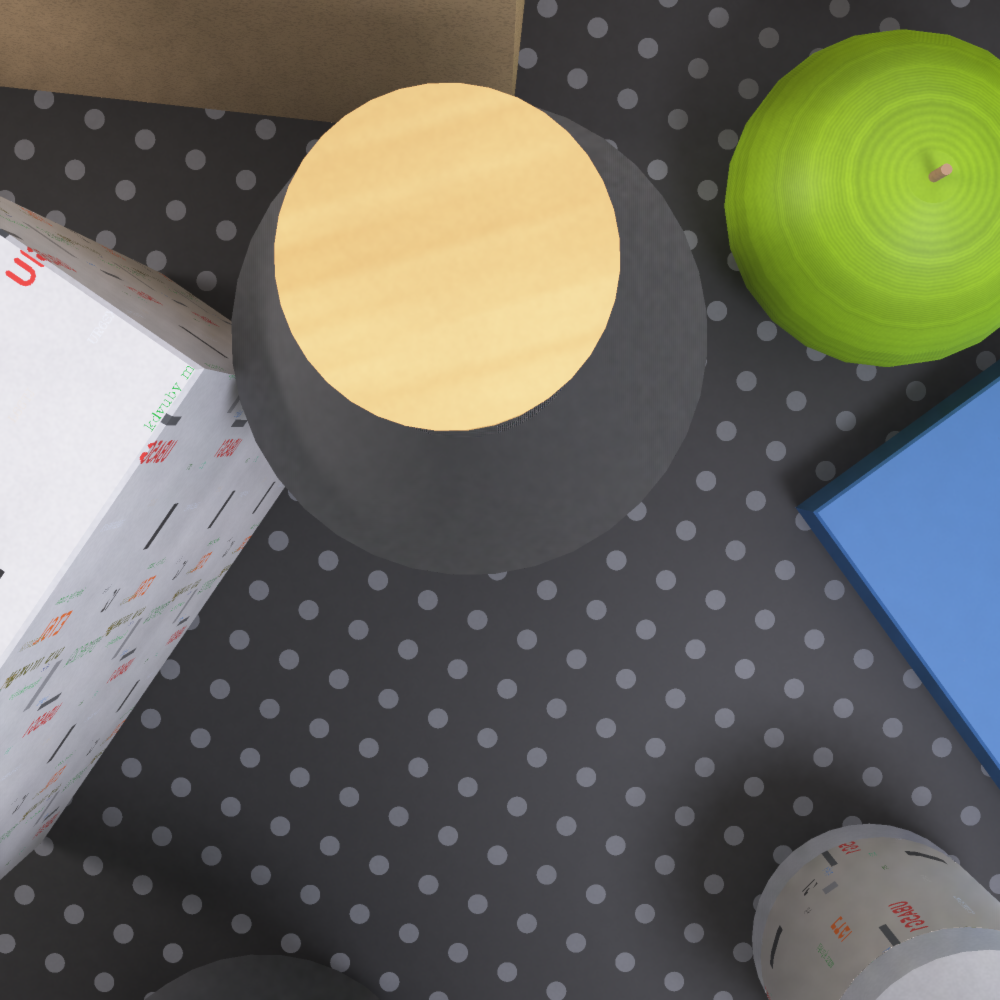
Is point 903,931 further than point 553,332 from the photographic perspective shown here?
Yes

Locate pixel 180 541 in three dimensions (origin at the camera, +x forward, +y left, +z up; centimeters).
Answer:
(31.6, 6.4, -0.8)

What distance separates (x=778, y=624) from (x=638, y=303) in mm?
237

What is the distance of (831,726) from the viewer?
44.2 cm

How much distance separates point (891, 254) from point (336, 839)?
219mm

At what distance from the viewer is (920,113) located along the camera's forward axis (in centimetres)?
36.1

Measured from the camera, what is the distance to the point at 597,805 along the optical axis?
0.443 meters

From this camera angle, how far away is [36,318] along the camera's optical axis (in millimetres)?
225

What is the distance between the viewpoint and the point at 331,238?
13.7cm

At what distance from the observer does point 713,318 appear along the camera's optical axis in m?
0.437

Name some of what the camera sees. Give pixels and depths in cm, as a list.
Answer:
- bottle (468,325): 13.7 cm

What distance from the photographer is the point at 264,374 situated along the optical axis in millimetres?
236

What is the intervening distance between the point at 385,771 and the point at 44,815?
0.304 feet

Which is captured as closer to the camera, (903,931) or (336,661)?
(903,931)

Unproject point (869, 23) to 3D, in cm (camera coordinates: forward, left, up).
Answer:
(43.4, -10.1, 13.1)

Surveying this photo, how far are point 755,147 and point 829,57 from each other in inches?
1.07

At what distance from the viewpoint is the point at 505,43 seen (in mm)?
326

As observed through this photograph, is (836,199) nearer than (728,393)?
Yes
